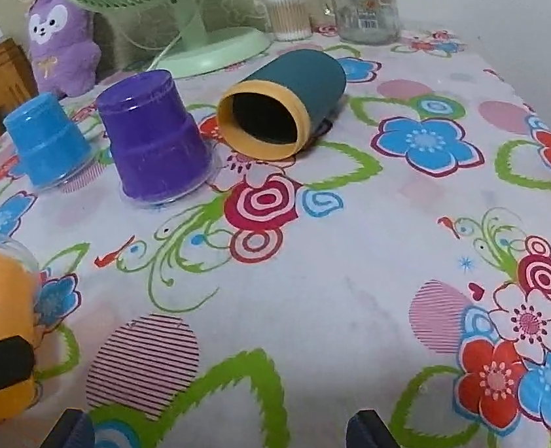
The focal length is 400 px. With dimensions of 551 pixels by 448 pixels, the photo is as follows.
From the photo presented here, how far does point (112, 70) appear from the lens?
0.657 meters

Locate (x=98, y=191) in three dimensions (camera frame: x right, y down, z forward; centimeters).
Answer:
(-14.4, -3.1, 31.0)

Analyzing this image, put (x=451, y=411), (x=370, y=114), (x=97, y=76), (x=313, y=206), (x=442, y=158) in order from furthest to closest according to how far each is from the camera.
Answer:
(x=97, y=76)
(x=370, y=114)
(x=442, y=158)
(x=313, y=206)
(x=451, y=411)

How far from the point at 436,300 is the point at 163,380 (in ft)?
0.434

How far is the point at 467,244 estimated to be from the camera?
7.85 inches

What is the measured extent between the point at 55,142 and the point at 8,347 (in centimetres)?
24.3

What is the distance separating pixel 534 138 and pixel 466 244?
15.7cm

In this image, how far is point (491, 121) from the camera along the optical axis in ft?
0.979

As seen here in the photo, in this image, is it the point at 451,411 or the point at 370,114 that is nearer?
the point at 451,411

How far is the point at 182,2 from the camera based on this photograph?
0.489 metres

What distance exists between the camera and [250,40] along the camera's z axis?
52.3cm

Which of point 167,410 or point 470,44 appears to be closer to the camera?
point 167,410

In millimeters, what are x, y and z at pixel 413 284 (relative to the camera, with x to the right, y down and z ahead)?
(67, 27, 186)

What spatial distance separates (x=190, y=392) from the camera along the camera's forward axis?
0.159 m

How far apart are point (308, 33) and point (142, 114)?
40.8 cm

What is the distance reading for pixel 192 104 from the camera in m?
0.409

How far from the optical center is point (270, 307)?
189 mm
